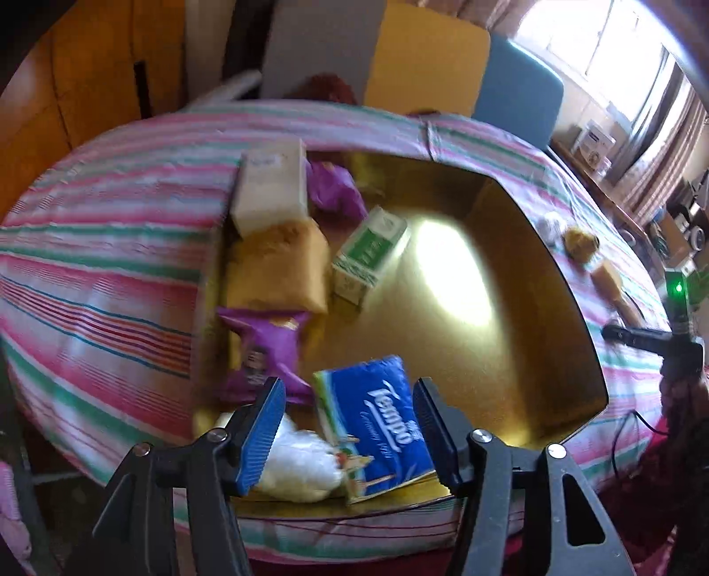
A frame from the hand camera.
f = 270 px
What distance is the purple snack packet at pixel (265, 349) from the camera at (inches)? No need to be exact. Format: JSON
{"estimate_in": 5}
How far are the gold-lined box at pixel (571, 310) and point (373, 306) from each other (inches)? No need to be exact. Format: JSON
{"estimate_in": 7}
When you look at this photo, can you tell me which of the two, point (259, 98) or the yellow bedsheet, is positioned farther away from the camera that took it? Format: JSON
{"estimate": null}
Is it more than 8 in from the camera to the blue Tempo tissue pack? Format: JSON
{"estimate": false}
